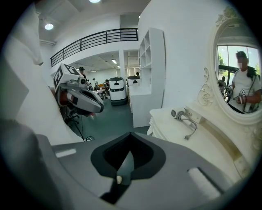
The distance separating the dryer located at 178,113 and the surface at 181,80 is roughly 49.6 centimetres.
The dryer located at 178,113 has a depth from the camera of 38.4 centimetres.
Of the pair the surface at 181,80 and the surface at 157,102, the one farther out is the surface at 157,102.
The z-distance from the camera to the surface at 83,132 is 124.1 centimetres.
In this image, the depth of the surface at 107,104 is roughly 268.3 centimetres.
The distance between the camera and the surface at 121,116 comes out to 181.9 centimetres.
The actual distance between the surface at 157,102 and the surface at 163,89 is close to 26.0 centimetres.
Looking through the camera, the surface at 75,91 is about 13.7 centimetres away.
